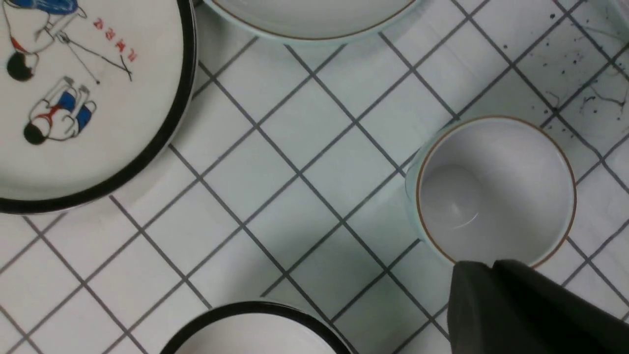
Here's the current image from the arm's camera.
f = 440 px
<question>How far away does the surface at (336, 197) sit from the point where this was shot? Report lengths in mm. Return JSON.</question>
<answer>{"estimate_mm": 278}</answer>
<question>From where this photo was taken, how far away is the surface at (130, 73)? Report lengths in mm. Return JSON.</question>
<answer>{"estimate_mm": 271}</answer>
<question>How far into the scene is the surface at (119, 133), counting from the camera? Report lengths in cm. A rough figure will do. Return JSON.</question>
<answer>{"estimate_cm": 27}</answer>
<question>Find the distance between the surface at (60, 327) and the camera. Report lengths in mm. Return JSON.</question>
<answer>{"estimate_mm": 273}</answer>
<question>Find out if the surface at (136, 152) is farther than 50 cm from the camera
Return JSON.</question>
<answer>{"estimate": false}</answer>
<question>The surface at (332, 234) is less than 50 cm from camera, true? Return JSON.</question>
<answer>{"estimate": true}</answer>
